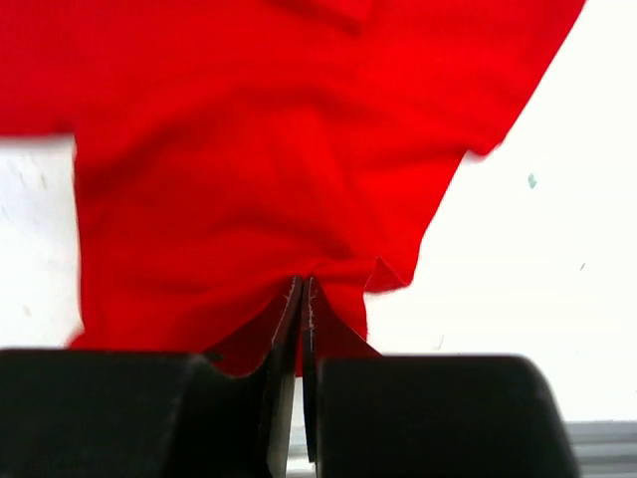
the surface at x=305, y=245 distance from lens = 195 mm
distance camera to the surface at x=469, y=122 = 193 mm
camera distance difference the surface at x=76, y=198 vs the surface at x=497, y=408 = 146 mm
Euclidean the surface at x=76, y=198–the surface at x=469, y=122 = 192 mm
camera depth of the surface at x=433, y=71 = 187 mm
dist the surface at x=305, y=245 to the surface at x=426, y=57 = 108 mm
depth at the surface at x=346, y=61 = 181 mm
